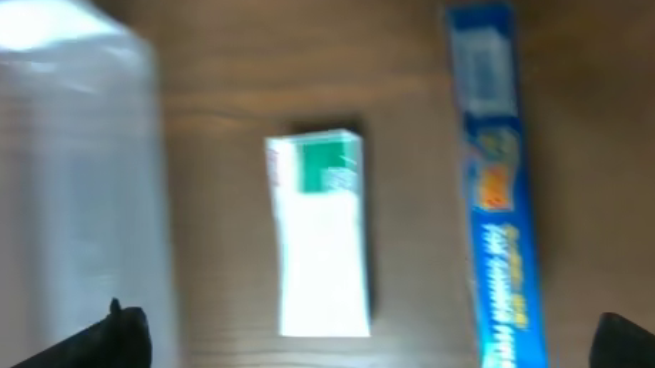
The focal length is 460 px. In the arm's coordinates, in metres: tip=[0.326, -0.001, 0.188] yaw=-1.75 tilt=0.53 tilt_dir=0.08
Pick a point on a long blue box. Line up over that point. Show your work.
Long blue box: pixel (500, 203)
Going straight down, the gripper lands at: (418, 260)
Error right in the picture ≈ 0.038 m
Error up in the picture ≈ 0.033 m
Picture right, in the arm's axes = (cos(yaw), sin(yaw)) = (cos(-1.75), sin(-1.75)) = (-0.178, -0.984)
Picture up, in the arm's axes = (-sin(yaw), cos(yaw)) = (0.984, -0.178)
Move = error right × picture right + error up × picture up = 0.038 × (-0.178, -0.984) + 0.033 × (0.984, -0.178) = (0.026, -0.043) m
New position = tip + move = (0.326, -0.001) + (0.026, -0.043) = (0.352, -0.044) m
Length of the move = √(0.026² + (-0.043)²) = 0.050 m
Lined up to begin with (within 0.02 m)? 0.050 ≥ 0.02, so no
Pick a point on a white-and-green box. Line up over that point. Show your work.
White-and-green box: pixel (321, 231)
Going straight down, the gripper lands at: (418, 260)
Error right in the picture ≈ -0.056 m
Error up in the picture ≈ 0.018 m
Picture right, in the arm's axes = (cos(yaw), sin(yaw)) = (cos(-1.75), sin(-1.75)) = (-0.178, -0.984)
Picture up, in the arm's axes = (-sin(yaw), cos(yaw)) = (0.984, -0.178)
Move = error right × picture right + error up × picture up = -0.056 × (-0.178, -0.984) + 0.018 × (0.984, -0.178) = (0.028, 0.052) m
New position = tip + move = (0.326, -0.001) + (0.028, 0.052) = (0.354, 0.051) m
Length of the move = √(0.028² + 0.052²) = 0.059 m
Lined up to begin with (within 0.02 m)? 0.059 ≥ 0.02, so no
